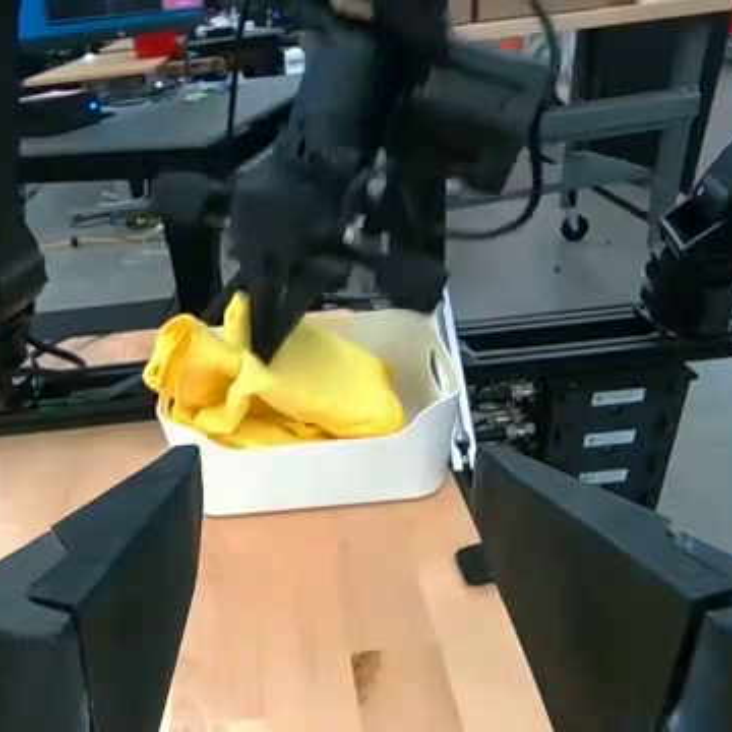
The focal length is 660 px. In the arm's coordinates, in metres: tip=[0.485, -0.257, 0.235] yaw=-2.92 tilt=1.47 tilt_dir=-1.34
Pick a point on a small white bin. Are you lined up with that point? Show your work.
Small white bin: at (324, 466)
Spot straight below the gripper: below the picture
Gap right in the picture ≈ 0.004 m
Gap up in the picture ≈ 0.263 m
Picture right, in the arm's axes = (cos(yaw), sin(yaw)) = (cos(-2.92), sin(-2.92)) = (-0.976, -0.220)
Picture up, in the arm's axes = (-sin(yaw), cos(yaw)) = (0.220, -0.976)
Move = gap right · picture right + gap up · picture up = 0.004 · (-0.976, -0.220) + 0.263 · (0.220, -0.976) = (0.054, -0.258) m
Goal = tip + move = (0.485, -0.257) + (0.054, -0.258) = (0.539, -0.515) m
Length of the move = √(0.054² + (-0.258)²) = 0.264 m
Lined up (within 0.02 m)? 0.264 ≥ 0.02, so no
